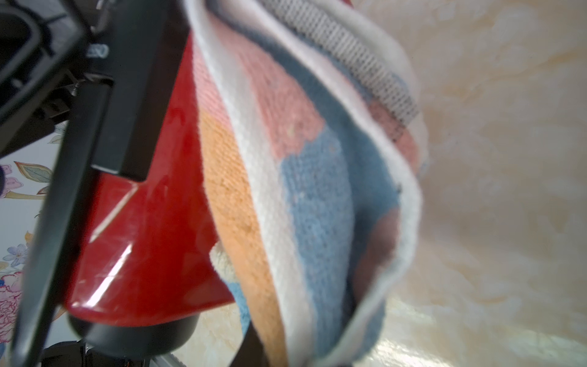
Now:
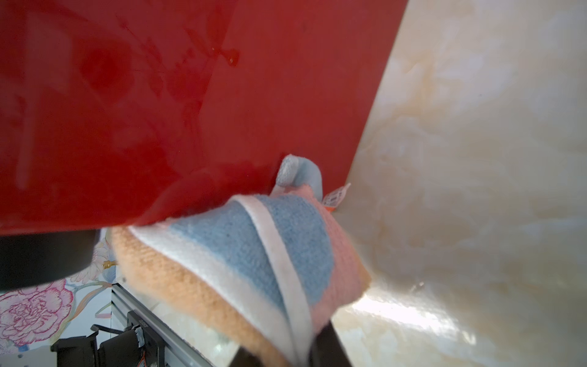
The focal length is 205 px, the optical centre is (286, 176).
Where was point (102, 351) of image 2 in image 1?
[90, 357]
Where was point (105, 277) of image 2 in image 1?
hidden
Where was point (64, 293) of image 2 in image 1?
hidden
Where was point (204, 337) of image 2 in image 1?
[193, 355]
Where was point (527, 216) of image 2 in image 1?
[429, 302]
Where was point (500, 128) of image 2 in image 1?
[420, 243]
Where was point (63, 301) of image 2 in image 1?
hidden
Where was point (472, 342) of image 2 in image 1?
out of view
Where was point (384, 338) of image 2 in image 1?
out of view
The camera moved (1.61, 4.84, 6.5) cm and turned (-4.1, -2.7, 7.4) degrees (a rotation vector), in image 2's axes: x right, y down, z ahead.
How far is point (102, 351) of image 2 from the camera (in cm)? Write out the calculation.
In image 1: (90, 357)
Lens distortion: small, but non-square pixels can throw off triangulation
Depth ~ 36.1 cm
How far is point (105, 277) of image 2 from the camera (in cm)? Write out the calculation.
In image 1: hidden, so can't triangulate
Depth ~ 61.9 cm
